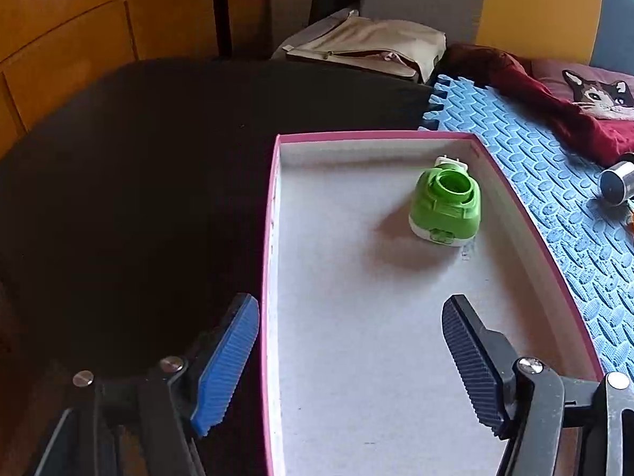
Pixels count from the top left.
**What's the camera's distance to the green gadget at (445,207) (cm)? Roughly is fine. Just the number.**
21

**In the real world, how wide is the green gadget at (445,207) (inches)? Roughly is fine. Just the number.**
2

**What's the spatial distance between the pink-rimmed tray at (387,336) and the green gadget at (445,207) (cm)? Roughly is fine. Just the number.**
9

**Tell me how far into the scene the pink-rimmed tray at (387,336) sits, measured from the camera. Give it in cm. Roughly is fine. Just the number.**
19

